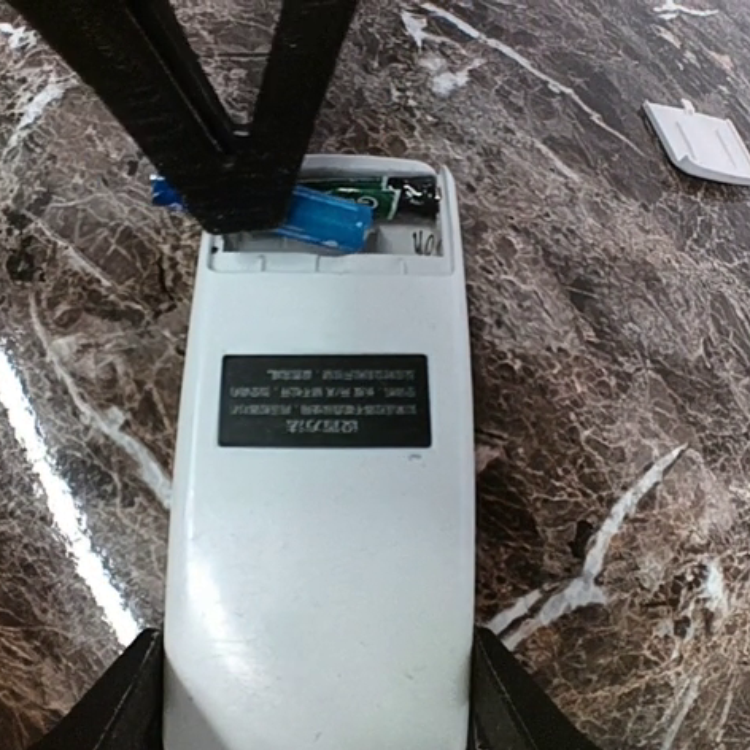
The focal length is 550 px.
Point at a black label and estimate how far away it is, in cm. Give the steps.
Position in the image: (282, 401)
Opposite edges: (221, 401), (428, 401)
Span in the image = 428 - 221 = 207 px
Physical span ≈ 3.6 cm
Depth = focal length · physical span / span in the image = 550 · 3.6 / 207 = 9.6 cm
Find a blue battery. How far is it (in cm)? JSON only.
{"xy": [320, 218], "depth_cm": 10.2}
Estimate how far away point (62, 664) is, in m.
0.094
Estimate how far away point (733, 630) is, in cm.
10.4
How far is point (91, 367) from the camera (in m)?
0.113
